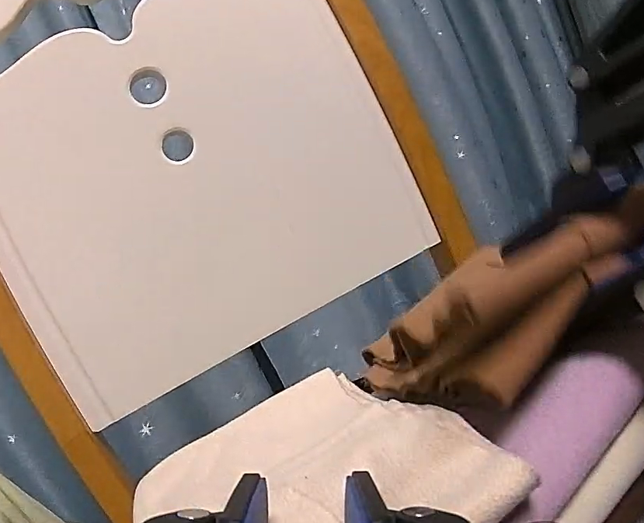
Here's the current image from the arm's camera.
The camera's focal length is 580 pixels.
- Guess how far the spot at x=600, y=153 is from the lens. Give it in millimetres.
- About 172mm
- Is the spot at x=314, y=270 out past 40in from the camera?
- No
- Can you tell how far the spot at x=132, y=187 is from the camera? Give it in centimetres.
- About 40.5cm
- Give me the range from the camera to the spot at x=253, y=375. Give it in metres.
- About 1.174m
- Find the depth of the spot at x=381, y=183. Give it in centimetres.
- About 45.8cm
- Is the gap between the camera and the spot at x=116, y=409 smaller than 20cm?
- No
